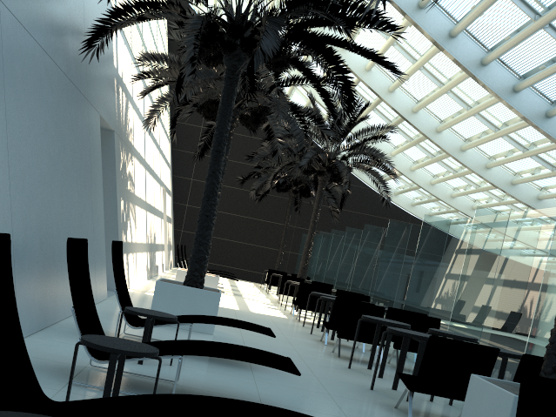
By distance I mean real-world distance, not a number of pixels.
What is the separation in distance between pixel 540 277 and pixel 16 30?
6.95 m

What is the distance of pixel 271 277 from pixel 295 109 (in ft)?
36.5

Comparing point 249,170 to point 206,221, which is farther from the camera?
point 249,170

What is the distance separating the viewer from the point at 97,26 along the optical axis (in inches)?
452

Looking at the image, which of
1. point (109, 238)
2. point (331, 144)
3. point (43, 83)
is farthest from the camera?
point (331, 144)

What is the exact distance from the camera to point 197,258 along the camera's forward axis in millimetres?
11791

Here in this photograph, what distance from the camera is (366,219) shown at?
37.1 metres

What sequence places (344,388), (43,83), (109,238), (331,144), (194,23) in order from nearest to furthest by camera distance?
(344,388), (43,83), (194,23), (109,238), (331,144)

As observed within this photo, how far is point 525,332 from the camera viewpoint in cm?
1006

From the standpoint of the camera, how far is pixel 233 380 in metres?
7.66

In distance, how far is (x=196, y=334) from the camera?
429 inches

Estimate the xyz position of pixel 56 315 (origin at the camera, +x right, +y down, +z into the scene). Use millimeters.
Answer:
(-2744, 1307, 9190)

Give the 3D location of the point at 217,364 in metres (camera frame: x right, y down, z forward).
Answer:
(-0.69, 1.76, 8.49)

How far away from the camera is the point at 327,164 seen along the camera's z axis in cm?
2521

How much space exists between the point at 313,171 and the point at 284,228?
7.98 meters

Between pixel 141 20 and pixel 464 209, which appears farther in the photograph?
pixel 464 209

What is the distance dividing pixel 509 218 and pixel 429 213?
25.3 m

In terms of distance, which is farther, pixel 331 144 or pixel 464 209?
pixel 464 209

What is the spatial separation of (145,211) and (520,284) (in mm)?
13412

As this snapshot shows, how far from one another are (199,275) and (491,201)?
19.8 meters

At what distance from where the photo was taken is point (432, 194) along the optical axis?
101ft

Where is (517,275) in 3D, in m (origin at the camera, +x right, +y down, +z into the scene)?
(3.31, 0.95, 10.80)

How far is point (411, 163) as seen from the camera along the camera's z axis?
3062cm
